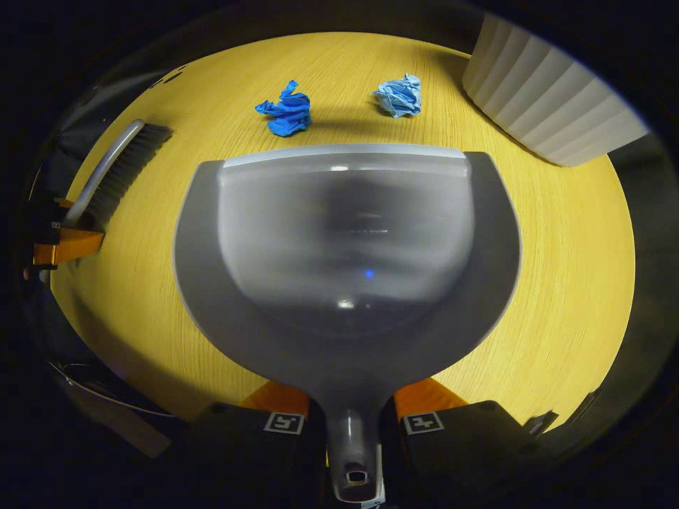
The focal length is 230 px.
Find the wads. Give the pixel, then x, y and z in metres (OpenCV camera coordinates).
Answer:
(286, 109), at (-0.042, -0.125, 0.136)

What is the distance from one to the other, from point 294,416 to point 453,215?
162 millimetres

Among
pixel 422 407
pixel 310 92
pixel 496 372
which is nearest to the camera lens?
pixel 422 407

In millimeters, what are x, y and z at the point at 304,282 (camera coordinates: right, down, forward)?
(-22, 20, 143)

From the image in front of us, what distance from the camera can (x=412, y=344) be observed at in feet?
0.389

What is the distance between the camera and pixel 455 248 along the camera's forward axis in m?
0.141

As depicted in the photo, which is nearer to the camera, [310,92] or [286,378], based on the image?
[286,378]

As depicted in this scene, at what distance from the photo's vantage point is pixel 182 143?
0.166 metres

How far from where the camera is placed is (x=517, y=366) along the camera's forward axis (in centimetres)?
11.9

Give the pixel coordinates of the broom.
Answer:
(117,170)

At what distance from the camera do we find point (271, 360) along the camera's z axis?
0.108 m

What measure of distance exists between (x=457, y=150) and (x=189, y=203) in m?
0.204

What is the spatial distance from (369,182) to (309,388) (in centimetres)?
14.6

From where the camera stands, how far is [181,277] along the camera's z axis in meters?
0.113

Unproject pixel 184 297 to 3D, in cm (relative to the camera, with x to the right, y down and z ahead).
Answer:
(-9.0, 2.7, 10.7)

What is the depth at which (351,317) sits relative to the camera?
138mm

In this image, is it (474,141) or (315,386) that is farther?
(474,141)

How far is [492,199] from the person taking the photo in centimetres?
13.0

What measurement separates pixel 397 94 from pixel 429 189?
0.101 m
